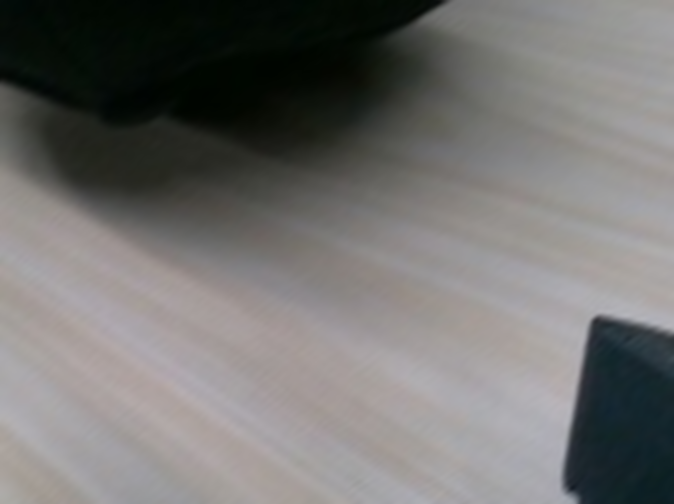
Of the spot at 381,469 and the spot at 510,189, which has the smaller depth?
The spot at 381,469.
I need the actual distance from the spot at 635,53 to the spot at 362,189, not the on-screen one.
9.1 cm.
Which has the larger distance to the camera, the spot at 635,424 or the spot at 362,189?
The spot at 362,189.
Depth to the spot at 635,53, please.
24.3 cm.
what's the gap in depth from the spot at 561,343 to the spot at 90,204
3.6 cm.
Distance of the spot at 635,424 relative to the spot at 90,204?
15.4 cm.
